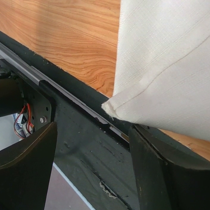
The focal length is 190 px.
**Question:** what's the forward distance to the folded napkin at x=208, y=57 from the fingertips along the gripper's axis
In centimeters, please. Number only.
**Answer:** 2.2

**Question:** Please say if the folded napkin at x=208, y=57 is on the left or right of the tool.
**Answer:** right

